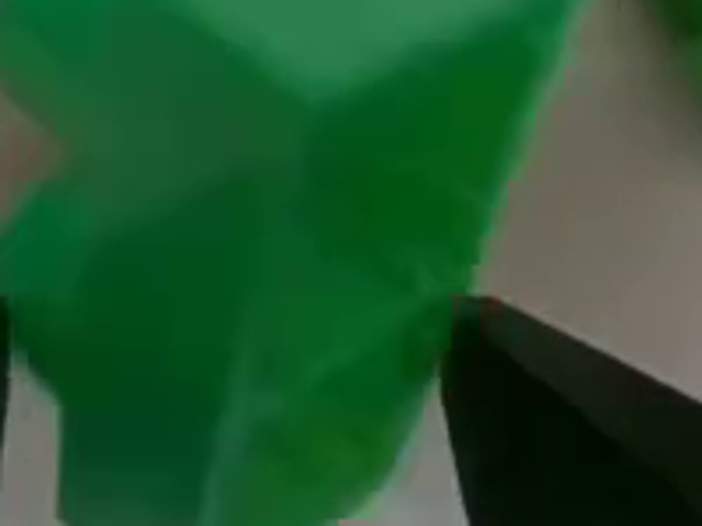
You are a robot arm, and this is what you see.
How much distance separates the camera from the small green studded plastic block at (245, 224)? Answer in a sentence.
The distance from the camera to the small green studded plastic block at (245, 224) is 8.0 centimetres.

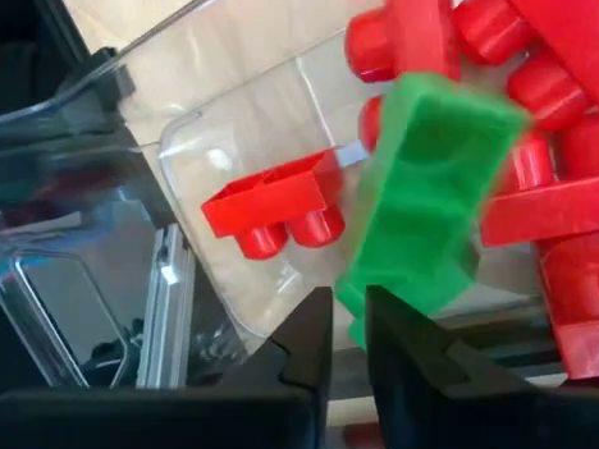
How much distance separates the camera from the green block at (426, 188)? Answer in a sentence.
The distance from the camera to the green block at (426, 188) is 13.8 centimetres.

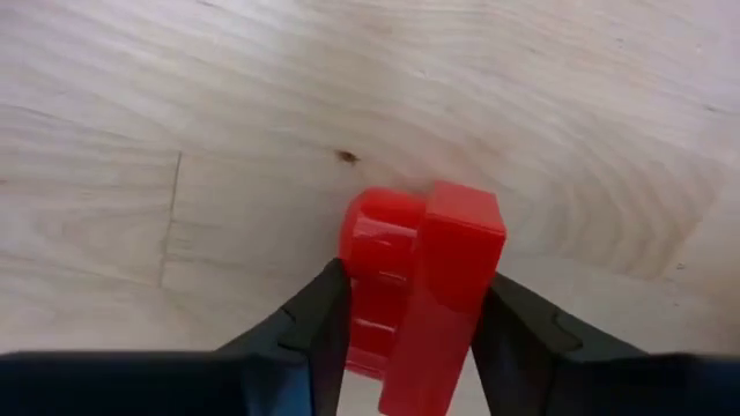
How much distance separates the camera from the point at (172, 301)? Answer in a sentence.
The distance from the camera to the point at (172, 301) is 12.5 centimetres.

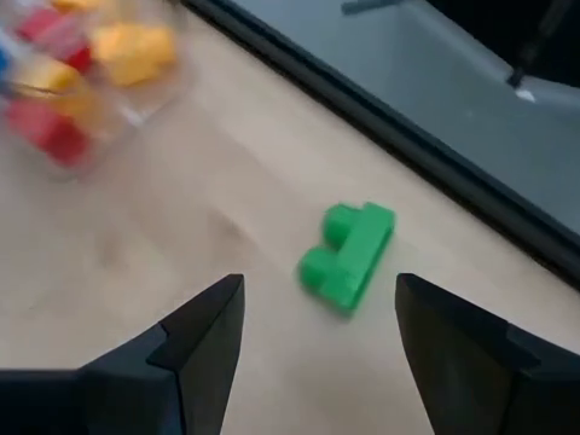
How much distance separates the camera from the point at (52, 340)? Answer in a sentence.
The distance from the camera to the point at (52, 340) is 25.3 centimetres.

